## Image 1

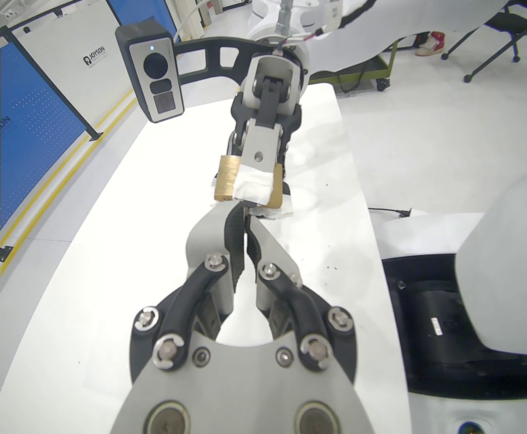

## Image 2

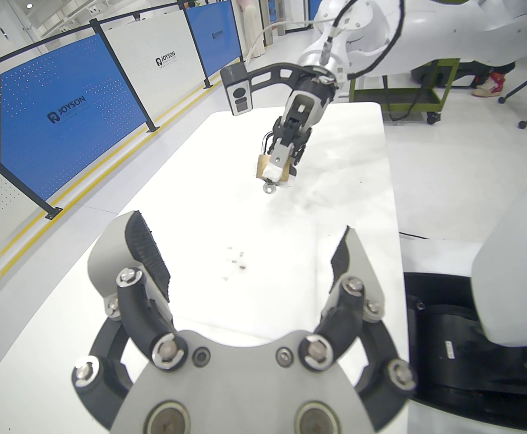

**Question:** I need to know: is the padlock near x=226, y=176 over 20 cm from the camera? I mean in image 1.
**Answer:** Nope

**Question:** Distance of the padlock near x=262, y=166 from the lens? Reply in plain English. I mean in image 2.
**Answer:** Close to 26.1 cm.

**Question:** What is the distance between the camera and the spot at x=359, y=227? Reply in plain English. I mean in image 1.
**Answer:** 29.2 cm from the camera.

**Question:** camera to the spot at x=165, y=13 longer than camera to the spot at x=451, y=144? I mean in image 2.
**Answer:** Yep

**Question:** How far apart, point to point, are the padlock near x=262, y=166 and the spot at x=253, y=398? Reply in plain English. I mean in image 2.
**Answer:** Around 24.3 cm, point to point.

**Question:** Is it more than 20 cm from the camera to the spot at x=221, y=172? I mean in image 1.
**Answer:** Nope

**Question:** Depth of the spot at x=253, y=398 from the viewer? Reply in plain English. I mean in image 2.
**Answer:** It's 4.8 cm away.

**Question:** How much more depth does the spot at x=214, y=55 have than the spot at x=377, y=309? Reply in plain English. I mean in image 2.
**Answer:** Depth difference is 300.4 cm.

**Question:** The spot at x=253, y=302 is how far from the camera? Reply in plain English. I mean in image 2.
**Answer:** Estimated at 28.0 cm.

